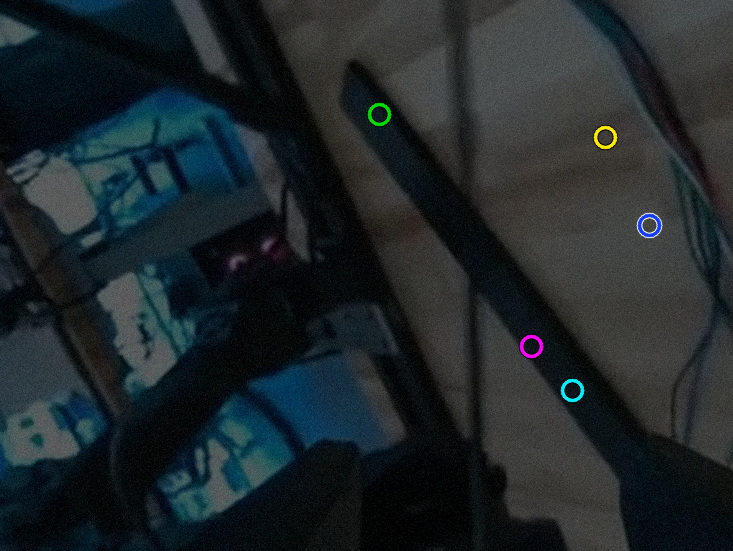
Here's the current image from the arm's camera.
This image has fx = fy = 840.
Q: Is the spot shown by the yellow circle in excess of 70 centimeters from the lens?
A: No.
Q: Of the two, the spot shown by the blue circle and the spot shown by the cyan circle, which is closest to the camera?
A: spot shown by the blue circle
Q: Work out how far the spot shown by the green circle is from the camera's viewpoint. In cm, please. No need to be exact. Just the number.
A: 62
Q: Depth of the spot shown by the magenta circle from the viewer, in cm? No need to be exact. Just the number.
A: 59
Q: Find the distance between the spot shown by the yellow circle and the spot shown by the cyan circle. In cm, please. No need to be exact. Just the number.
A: 20
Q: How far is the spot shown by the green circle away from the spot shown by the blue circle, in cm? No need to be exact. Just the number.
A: 24
